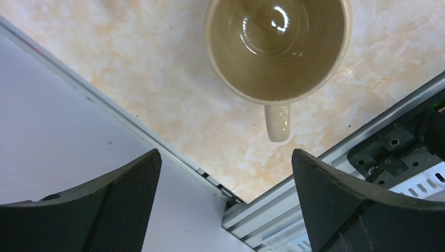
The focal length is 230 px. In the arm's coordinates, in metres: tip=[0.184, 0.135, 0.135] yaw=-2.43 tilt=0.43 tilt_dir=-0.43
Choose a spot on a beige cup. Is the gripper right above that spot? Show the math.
Beige cup: pixel (278, 47)
Going straight down, the gripper lands at: (246, 95)
Gap right in the picture ≈ 0.029 m
Gap up in the picture ≈ 0.054 m
Picture right, in the arm's axes = (cos(yaw), sin(yaw)) = (cos(-2.43), sin(-2.43)) = (-0.757, -0.653)
Picture up, in the arm's axes = (-sin(yaw), cos(yaw)) = (0.653, -0.757)
Move = gap right × picture right + gap up × picture up = 0.029 × (-0.757, -0.653) + 0.054 × (0.653, -0.757) = (0.013, -0.060) m
Target = tip + move = (0.184, 0.135) + (0.013, -0.060) = (0.197, 0.075) m
Distance to move = √(0.013² + (-0.060)²) = 0.061 m
Lined up (within 0.02 m)? 0.061 ≥ 0.02, so no
